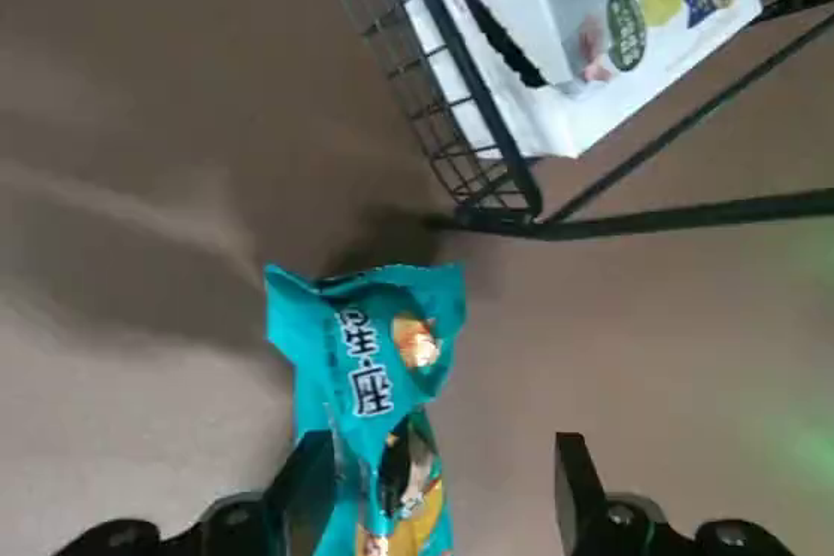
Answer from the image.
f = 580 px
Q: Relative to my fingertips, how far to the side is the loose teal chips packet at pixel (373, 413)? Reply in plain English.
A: That's 1.4 centimetres to the left.
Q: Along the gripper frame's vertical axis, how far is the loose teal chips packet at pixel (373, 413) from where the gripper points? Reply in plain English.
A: 2.3 centimetres up.
